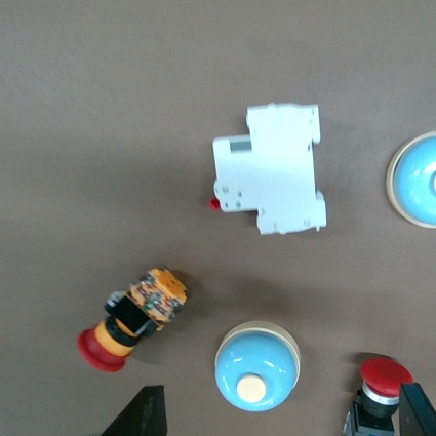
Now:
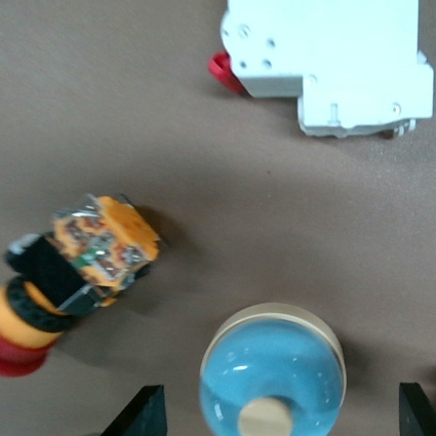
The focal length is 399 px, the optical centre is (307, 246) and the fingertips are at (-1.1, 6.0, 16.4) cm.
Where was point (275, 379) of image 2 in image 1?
[256, 364]
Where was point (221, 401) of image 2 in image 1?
[227, 379]
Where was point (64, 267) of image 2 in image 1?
[137, 311]
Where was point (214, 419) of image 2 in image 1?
[225, 388]
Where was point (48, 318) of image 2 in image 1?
[129, 339]
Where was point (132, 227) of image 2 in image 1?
[171, 285]
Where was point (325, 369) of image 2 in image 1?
[284, 358]
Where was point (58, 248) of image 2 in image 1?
[134, 301]
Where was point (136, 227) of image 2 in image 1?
[173, 284]
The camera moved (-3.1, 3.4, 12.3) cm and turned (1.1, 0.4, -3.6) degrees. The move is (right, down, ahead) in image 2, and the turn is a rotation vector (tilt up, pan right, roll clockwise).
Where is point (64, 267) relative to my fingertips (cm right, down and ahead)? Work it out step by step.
In image 1: (137, 311)
Lens distortion: small
With the camera's turn undone = (137, 311) rotated by (-1.1, -0.4, 3.6) degrees = (129, 308)
Shift in x = 129 - 64 = 65 px
Pixels from centre = 129 - 307 = -178 px
Depth = (focal length * move right - pixels from centre * move ahead) / shift = (399 * (-3.1) - (-178) * 12.3) / 65 = (-1236.9 - (-2189.4)) / 65 = 952.5 / 65 = 14.7 cm
Right of the camera = (x - centre x) * depth / focal length = (64 - 307) * 14.7 / 399 = -9.0 cm
Down from the camera = (y - centre y) * depth / focal length = (267 - 246) * 14.7 / 399 = 0.8 cm
Offset = (right, down, depth) - fingertips = (-9.0, 0.8, 14.7) - (-1.1, 6.0, 16.4) = (-7.9, -5.2, -1.7) cm
Between the fingers? no
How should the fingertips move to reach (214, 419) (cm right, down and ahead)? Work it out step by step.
In image 1: (225, 388)
Lens distortion: small
With the camera's turn undone = (225, 388) rotated by (-1.1, -0.4, 3.6) degrees = (212, 391)
Shift in y = 391 - 419 = -28 px
Pixels from centre = 391 - 246 = 145 px
Depth = (focal length * move down - pixels from centre * move ahead) / shift = (399 * 3.4 - 145 * 12.3) / (-28) = (1356.6 - 1783.5) / (-28) = -426.9 / (-28) = 15.2 cm
Right of the camera = (x - centre x) * depth / focal length = (214 - 307) * 15.2 / 399 = -3.5 cm
Down from the camera = (y - centre y) * depth / focal length = (419 - 246) * 15.2 / 399 = 6.6 cm
Offset = (right, down, depth) - fingertips = (-3.5, 6.6, 15.2) - (-1.1, 6.0, 16.4) = (-2.4, 0.6, -1.2) cm
Between the fingers? maybe
